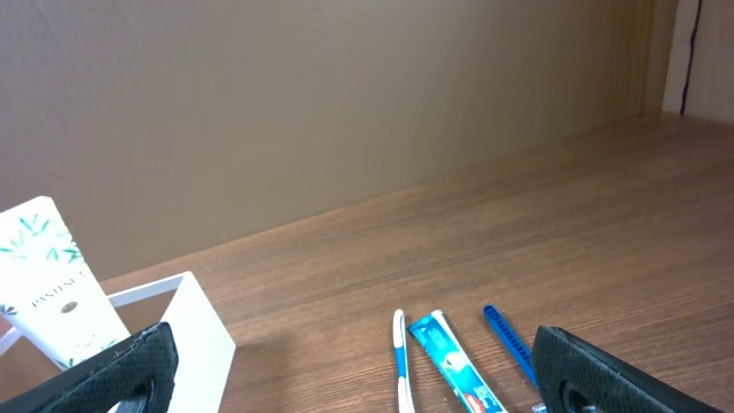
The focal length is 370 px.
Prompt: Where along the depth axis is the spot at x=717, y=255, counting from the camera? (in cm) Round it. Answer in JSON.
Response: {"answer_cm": 32}

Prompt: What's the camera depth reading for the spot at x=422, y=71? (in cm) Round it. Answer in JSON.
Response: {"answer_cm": 55}

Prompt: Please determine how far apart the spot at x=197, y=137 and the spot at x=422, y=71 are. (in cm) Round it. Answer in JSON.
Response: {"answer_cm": 35}

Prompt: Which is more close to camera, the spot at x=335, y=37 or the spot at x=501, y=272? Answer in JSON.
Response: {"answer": "spot at x=501, y=272"}

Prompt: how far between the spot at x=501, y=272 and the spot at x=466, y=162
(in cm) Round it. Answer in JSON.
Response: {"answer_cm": 29}

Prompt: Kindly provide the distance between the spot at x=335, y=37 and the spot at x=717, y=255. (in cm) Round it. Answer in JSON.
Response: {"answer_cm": 49}

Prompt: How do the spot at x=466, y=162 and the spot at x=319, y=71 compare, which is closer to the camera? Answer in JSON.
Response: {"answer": "spot at x=319, y=71"}

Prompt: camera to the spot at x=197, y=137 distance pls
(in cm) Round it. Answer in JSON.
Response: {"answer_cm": 56}

